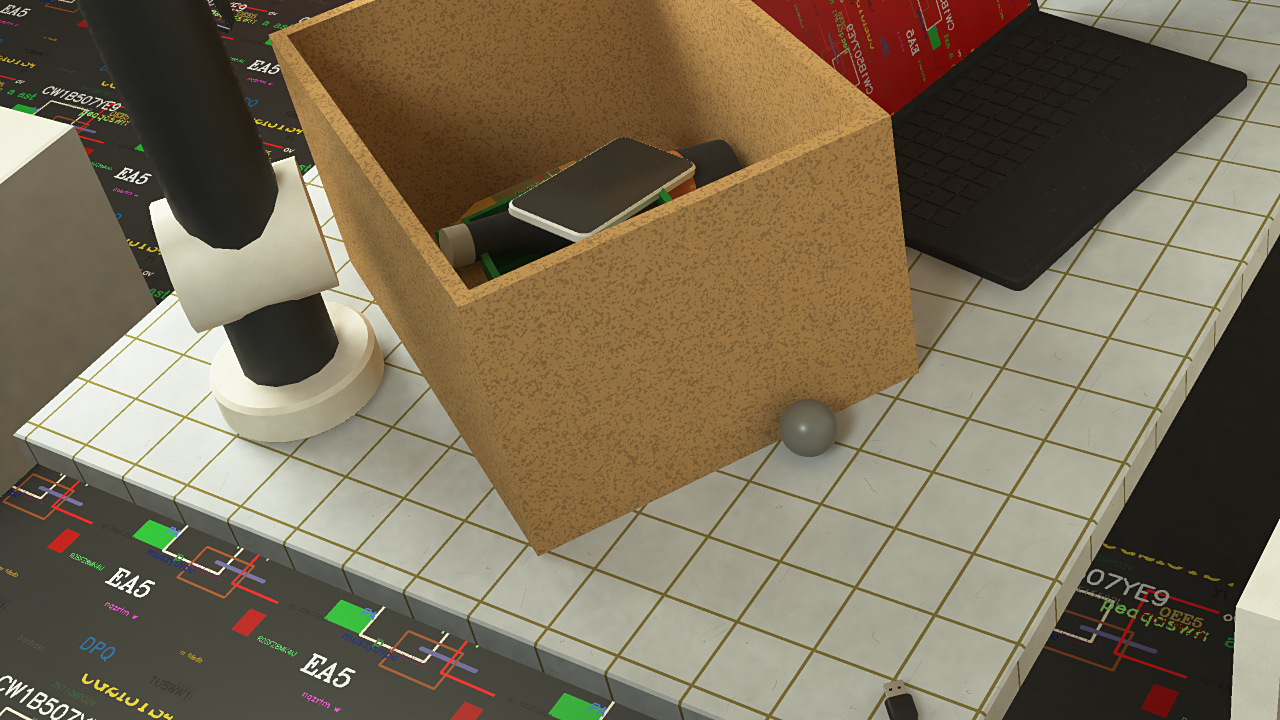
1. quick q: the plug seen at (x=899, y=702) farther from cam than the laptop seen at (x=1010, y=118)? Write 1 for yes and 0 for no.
0
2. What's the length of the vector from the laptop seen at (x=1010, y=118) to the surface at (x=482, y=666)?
roughly 1.03 m
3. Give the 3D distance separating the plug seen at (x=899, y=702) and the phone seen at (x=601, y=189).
roughly 0.44 m
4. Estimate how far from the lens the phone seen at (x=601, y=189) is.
roughly 1.32 m
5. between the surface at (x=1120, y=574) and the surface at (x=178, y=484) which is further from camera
the surface at (x=1120, y=574)
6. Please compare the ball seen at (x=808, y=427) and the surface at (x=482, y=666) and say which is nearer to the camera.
the ball seen at (x=808, y=427)
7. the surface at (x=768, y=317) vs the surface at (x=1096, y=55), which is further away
the surface at (x=1096, y=55)
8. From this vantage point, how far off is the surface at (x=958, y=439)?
roughly 1.24 m
